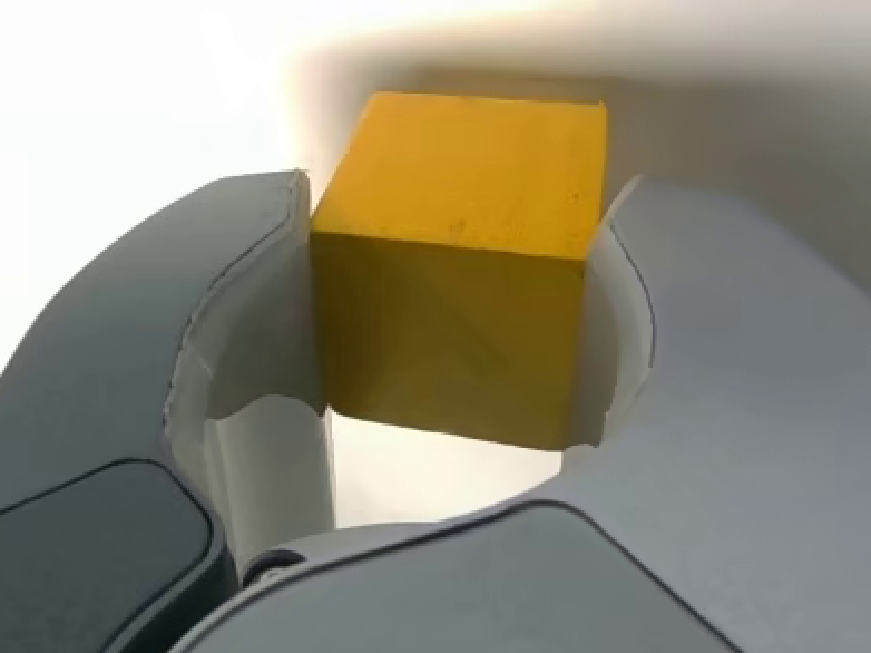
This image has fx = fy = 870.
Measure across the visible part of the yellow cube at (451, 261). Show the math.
Real size ≈ 5.0 cm
Edges: (428, 429), (474, 96)
Apparent size = √((474 - 428)² + (429 - 96)²) = 336 px
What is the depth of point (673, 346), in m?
0.08
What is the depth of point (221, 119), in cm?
18.6
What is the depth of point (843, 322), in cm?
7.6
